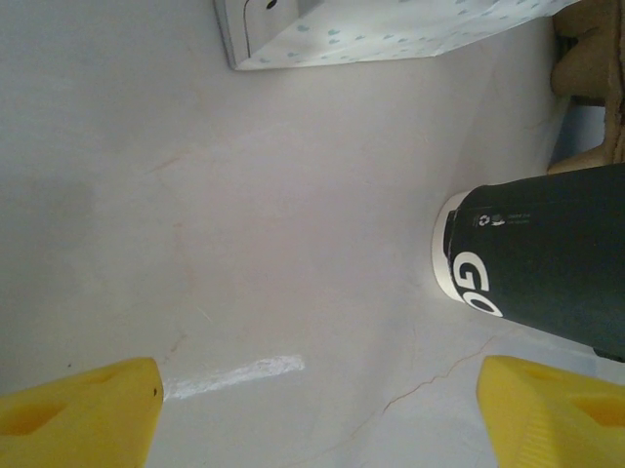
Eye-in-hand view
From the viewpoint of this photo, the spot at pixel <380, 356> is 17.5 cm away.
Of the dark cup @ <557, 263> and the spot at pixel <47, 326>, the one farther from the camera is the dark cup @ <557, 263>.
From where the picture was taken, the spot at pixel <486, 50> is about 21.5 cm away.
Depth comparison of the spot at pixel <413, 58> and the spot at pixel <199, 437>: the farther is the spot at pixel <413, 58>.
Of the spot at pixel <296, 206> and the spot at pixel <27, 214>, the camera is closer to the spot at pixel <27, 214>.
